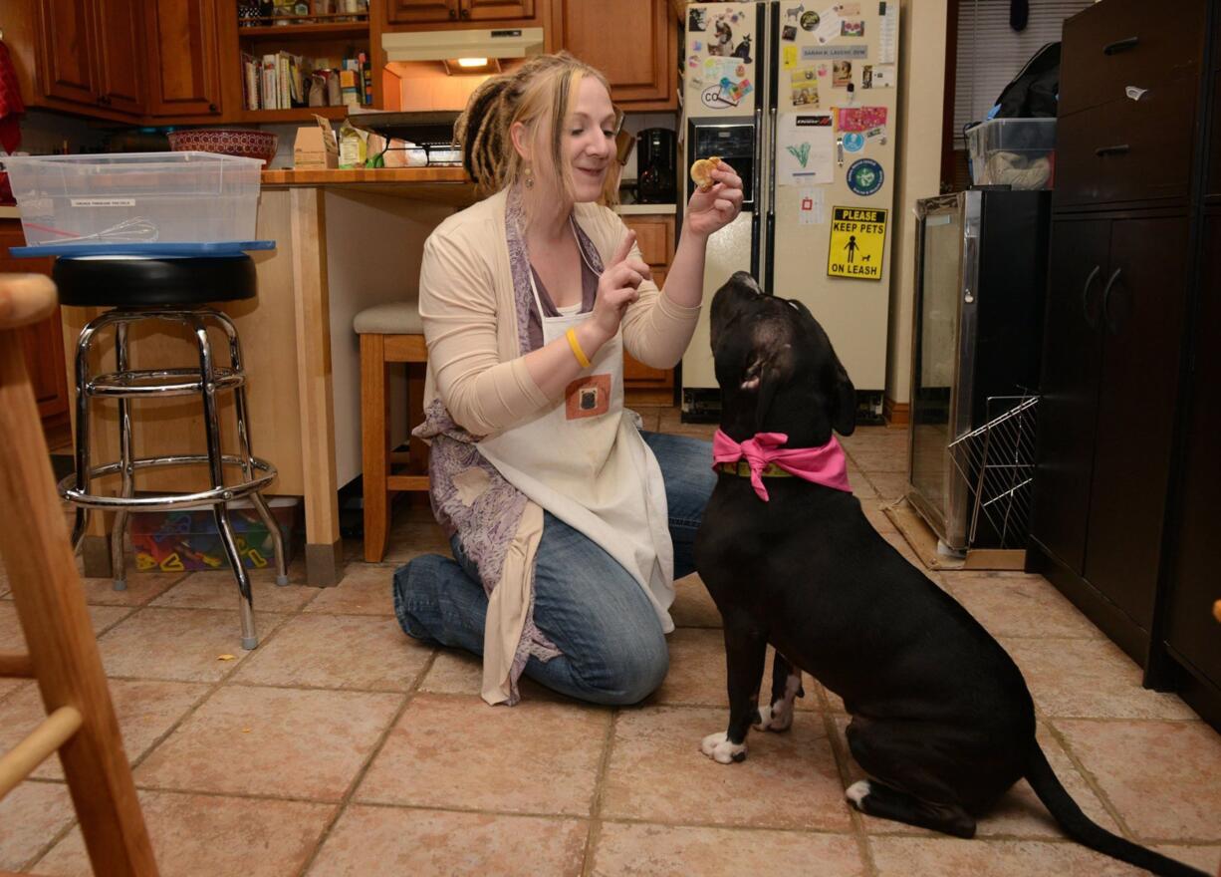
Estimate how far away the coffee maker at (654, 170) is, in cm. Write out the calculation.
Edges: (656, 127), (656, 204)
True size ≈ 35.0 cm
Size in the image = 204 - 127 = 77 px
Focal length ≈ 1020 px
Depth = focal length × true size / size in the image = 1020 × 35.0 / 77 = 463.6 cm
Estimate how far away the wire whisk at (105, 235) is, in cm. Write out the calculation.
Edges: (24, 233), (158, 229)
True size ≈ 26.1 cm
Size in the image = √((158 - 24)² + (233 - 229)²) = 134 px
Depth = focal length × true size / size in the image = 1020 × 26.1 / 134 = 198.7 cm
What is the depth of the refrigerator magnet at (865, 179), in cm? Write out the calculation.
Edges: (845, 177), (885, 177)
True size ≈ 16.2 cm
Size in the image = 885 - 845 = 40 px
Depth = focal length × true size / size in the image = 1020 × 16.2 / 40 = 413.1 cm
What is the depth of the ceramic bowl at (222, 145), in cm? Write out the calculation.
Edges: (168, 134), (276, 150)
True size ≈ 26.2 cm
Size in the image = √((276 - 168)² + (150 - 134)²) = 109 px
Depth = focal length × true size / size in the image = 1020 × 26.2 / 109 = 245.2 cm
